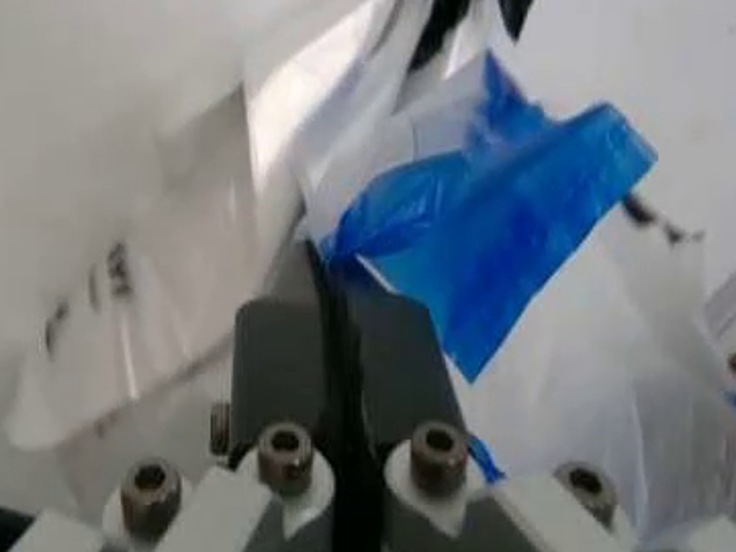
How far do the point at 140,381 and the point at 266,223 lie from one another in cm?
13.2

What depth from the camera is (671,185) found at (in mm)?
683

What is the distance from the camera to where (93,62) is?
413 mm

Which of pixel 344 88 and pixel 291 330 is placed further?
pixel 344 88

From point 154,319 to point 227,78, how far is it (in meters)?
0.137

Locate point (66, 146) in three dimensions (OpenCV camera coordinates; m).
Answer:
(-0.207, -0.067, 0.432)

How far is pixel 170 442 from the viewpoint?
46.1 cm

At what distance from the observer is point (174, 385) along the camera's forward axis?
1.488 ft

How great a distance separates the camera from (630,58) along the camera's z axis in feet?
1.913

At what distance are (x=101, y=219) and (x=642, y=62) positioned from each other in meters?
0.449

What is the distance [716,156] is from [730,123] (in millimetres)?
26

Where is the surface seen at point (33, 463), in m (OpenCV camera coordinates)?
(-0.301, 0.127, 0.562)

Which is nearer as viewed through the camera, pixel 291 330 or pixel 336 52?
pixel 291 330

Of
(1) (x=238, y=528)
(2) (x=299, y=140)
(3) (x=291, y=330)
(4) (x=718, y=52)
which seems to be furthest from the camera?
(4) (x=718, y=52)

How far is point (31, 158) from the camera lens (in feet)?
1.401

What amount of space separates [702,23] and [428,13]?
281mm

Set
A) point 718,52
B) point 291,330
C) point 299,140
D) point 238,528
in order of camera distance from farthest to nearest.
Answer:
point 718,52
point 299,140
point 291,330
point 238,528

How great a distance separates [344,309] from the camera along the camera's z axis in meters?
0.116

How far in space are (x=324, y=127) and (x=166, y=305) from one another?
146mm

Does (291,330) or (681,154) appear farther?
(681,154)

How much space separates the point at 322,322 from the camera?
0.114 meters

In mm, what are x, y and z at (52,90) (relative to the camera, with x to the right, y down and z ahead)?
(-206, -91, 411)

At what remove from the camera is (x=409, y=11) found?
0.429 m
